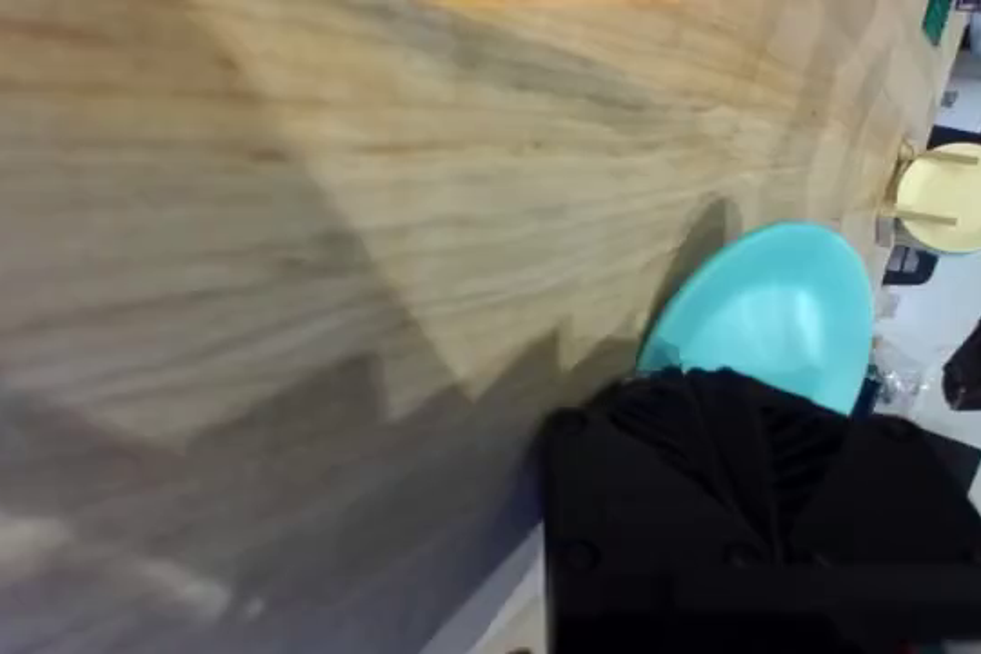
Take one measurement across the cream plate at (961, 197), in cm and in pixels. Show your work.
Physical size ≈ 11.4 cm
Edges: (961, 144), (961, 251)
Size in pixels = 251 - 144 = 107 px
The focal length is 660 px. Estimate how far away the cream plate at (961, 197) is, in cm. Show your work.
Distance = focal length × physical size / size in pixels = 660 × 11.4 / 107 = 70.3 cm
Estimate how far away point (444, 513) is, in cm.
13.0
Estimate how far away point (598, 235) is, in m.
0.152
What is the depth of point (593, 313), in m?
0.162
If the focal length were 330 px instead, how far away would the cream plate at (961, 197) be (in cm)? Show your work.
Distance = focal length × physical size / size in pixels = 330 × 11.4 / 107 = 35.2 cm
